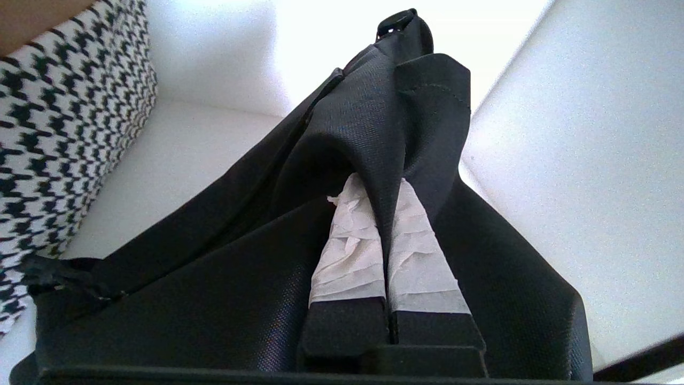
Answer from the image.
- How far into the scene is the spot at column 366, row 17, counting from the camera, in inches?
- 21.0 inches
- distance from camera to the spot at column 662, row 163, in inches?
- 17.5 inches
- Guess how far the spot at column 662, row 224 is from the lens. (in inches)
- 17.6 inches
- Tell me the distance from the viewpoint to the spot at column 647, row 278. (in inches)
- 18.2 inches
